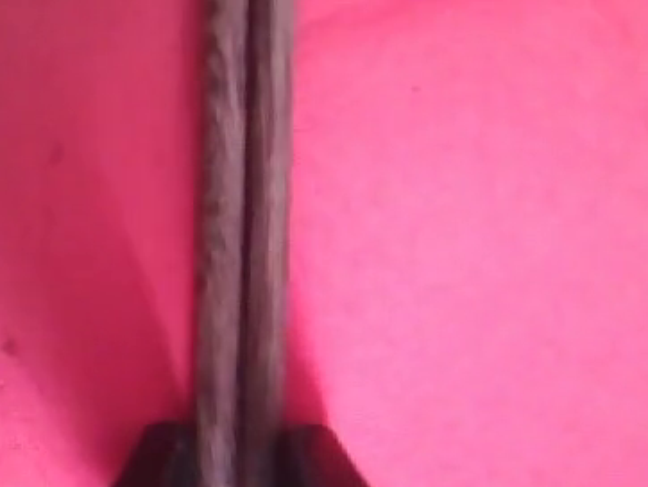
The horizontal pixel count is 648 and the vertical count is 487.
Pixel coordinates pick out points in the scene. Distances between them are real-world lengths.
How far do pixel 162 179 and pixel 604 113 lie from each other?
0.181ft

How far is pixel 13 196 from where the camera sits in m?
0.11

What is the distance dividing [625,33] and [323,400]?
0.194ft

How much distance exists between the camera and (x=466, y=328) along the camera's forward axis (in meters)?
0.12

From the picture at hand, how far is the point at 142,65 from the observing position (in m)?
0.11

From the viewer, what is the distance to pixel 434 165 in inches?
4.44

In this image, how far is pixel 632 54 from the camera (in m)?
0.11

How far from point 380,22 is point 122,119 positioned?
34mm

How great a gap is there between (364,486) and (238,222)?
35 millimetres

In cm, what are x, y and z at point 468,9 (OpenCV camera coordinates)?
(1.7, -2.8, 10.9)

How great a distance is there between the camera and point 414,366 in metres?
0.12

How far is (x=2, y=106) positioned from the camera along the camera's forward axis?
0.11 metres

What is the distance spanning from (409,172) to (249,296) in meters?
0.03

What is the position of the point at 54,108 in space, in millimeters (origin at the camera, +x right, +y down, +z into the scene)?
(-33, -17, 106)

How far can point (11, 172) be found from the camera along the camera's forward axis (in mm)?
107

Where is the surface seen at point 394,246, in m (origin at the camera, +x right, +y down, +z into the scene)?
(0.009, 0.000, 0.114)

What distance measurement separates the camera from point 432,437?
0.396 ft
